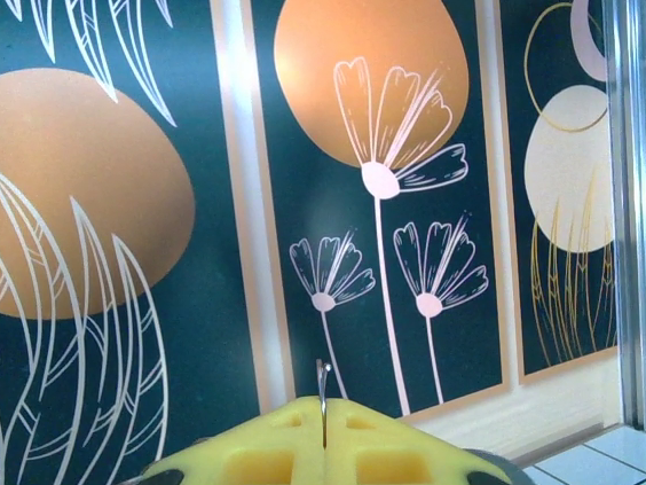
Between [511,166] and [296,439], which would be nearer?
[296,439]

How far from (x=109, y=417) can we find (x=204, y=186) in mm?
246

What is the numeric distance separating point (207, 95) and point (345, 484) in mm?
461

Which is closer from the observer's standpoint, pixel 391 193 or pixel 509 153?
pixel 391 193

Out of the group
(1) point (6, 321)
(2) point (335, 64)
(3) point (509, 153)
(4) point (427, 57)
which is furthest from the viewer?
(3) point (509, 153)

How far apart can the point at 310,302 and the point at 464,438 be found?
302 mm

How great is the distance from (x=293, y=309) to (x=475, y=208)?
287mm

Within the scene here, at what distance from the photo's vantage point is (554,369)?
680 mm

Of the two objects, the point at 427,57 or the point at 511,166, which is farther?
the point at 511,166

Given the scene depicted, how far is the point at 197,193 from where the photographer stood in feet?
1.52

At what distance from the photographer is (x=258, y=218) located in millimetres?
489

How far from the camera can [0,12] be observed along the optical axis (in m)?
0.39

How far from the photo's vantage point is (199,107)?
46.2 centimetres

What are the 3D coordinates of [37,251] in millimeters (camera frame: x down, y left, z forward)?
(8, 260, 404)

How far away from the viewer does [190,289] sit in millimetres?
460

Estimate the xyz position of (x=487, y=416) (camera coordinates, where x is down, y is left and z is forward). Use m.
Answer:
(0.243, -0.229, 0.626)

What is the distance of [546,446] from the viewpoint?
2.198 feet

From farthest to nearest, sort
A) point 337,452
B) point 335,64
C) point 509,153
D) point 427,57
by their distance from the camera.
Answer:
point 509,153, point 427,57, point 335,64, point 337,452

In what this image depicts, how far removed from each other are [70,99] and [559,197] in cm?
64.5

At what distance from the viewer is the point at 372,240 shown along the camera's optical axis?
0.55m

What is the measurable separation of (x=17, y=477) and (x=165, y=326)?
184mm

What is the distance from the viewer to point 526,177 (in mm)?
649

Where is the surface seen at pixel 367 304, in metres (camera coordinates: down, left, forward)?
(0.075, -0.053, 0.545)
